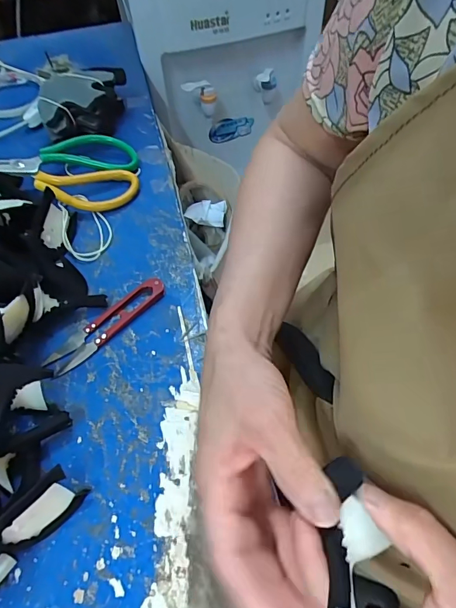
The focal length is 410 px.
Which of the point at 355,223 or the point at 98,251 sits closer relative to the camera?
the point at 355,223

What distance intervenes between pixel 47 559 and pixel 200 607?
102mm

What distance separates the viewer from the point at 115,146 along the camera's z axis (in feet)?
1.540

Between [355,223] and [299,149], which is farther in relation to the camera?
[299,149]

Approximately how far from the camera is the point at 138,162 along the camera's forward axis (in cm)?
46.3

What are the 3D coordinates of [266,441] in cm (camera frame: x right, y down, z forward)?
(2.0, 7.0, 20.9)

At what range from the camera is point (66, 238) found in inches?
15.68

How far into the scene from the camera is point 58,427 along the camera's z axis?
29.4cm

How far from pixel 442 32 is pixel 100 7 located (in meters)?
0.810

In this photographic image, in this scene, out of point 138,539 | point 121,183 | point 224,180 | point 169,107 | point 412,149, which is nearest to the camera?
point 412,149

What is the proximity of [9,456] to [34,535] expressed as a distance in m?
0.054

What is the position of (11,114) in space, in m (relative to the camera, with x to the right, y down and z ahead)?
(-0.274, -0.241, 0.522)

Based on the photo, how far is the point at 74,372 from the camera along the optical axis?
0.333m

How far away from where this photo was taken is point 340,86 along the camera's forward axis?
263mm

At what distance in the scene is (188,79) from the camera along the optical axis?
0.629 metres

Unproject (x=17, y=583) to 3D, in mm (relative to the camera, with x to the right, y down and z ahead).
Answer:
(-132, 175, 257)

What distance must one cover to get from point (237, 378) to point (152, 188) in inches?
11.37

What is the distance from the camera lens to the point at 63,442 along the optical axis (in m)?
0.304

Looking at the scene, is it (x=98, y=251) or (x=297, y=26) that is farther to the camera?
(x=297, y=26)

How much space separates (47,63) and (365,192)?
0.546 m

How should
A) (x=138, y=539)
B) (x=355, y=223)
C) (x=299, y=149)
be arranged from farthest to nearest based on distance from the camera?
(x=299, y=149), (x=138, y=539), (x=355, y=223)

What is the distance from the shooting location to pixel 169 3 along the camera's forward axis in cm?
53.3
